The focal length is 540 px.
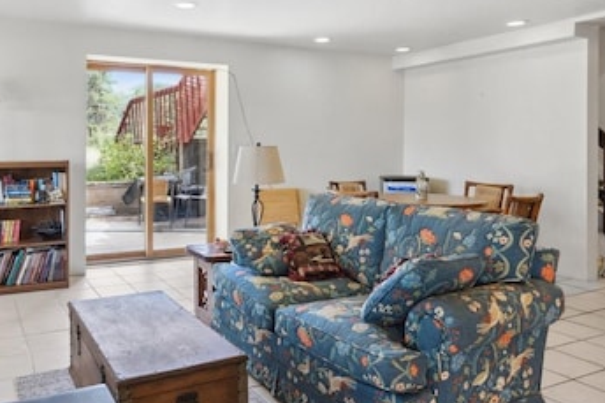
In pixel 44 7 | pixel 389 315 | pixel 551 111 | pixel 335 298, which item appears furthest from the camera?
pixel 551 111

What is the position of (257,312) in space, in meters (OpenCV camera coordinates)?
(-0.24, 0.56, 2.77)

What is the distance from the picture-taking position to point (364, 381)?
213cm

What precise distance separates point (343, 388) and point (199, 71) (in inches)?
181

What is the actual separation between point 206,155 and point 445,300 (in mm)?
4467

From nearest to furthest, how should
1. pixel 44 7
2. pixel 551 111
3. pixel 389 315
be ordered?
pixel 389 315, pixel 44 7, pixel 551 111

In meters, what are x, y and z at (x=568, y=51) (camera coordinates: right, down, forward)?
(2.50, -1.45, 5.52)

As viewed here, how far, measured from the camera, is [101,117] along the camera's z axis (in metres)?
5.41

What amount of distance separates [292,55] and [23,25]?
3.00 m

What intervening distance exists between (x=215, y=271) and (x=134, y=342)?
1.22m

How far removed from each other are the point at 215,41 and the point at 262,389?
13.3 feet

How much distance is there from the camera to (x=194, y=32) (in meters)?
5.35

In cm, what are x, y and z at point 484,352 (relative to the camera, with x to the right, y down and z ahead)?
(68, 57, 225)

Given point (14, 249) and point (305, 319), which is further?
point (14, 249)

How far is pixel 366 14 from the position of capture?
4.82 m

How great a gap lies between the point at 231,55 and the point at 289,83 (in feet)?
2.69

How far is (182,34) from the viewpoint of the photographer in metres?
5.42

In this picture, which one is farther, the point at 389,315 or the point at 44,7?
the point at 44,7

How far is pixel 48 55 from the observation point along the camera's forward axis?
4.74m

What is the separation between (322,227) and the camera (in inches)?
137

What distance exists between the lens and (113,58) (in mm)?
5190

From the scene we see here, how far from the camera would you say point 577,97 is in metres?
5.45

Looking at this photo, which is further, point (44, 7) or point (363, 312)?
point (44, 7)
